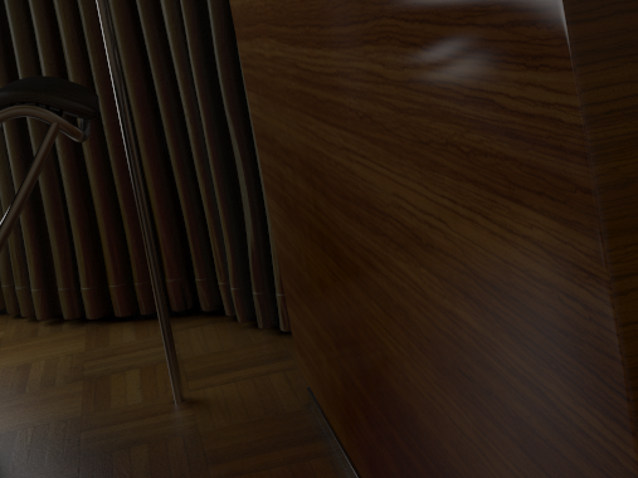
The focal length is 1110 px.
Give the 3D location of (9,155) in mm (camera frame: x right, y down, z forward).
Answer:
(-952, -252, 3352)

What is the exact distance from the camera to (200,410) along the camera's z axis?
8.31 feet

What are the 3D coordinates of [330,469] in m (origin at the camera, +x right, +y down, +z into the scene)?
(0.02, 0.42, 2.13)

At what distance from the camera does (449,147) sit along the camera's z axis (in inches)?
38.0

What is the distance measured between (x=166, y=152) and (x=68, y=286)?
0.54 m

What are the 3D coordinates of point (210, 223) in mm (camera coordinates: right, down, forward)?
(-300, -43, 3094)

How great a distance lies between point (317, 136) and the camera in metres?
1.59

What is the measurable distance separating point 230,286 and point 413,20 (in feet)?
6.99

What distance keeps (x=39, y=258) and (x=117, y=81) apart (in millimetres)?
1142

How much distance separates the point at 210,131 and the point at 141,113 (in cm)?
29

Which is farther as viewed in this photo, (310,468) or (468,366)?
(310,468)

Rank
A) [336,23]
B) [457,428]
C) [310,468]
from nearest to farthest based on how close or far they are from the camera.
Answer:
[457,428] < [336,23] < [310,468]

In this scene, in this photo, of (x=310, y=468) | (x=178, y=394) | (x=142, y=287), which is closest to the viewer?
(x=310, y=468)

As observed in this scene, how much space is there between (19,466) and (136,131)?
112 centimetres

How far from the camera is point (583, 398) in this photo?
2.62 ft

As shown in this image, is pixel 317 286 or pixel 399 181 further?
pixel 317 286

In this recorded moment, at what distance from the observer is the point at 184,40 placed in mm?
2979

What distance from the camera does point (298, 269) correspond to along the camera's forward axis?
2095 mm

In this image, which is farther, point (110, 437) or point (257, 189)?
point (257, 189)

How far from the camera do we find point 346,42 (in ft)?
4.15

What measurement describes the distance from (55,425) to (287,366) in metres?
0.56

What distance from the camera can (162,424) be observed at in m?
2.49

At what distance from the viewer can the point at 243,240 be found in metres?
3.04
